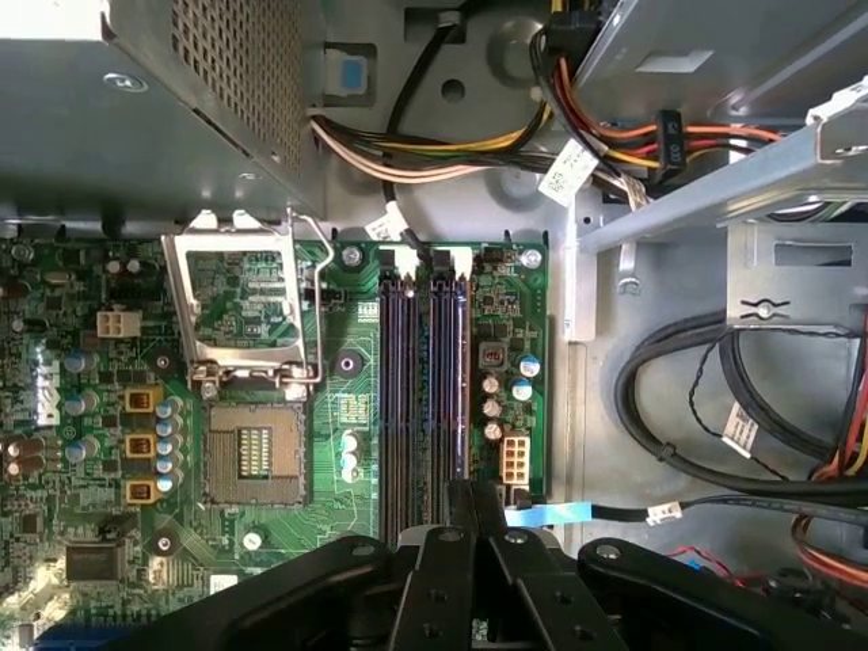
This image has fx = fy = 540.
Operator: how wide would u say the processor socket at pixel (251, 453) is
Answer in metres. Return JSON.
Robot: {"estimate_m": 0.040}
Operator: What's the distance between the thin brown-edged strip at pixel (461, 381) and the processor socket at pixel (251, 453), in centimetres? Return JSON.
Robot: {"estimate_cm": 9.1}
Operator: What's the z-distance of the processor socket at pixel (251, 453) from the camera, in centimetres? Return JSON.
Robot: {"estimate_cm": 21.8}
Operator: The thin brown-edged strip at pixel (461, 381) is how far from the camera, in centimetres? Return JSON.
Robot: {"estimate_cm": 20.6}
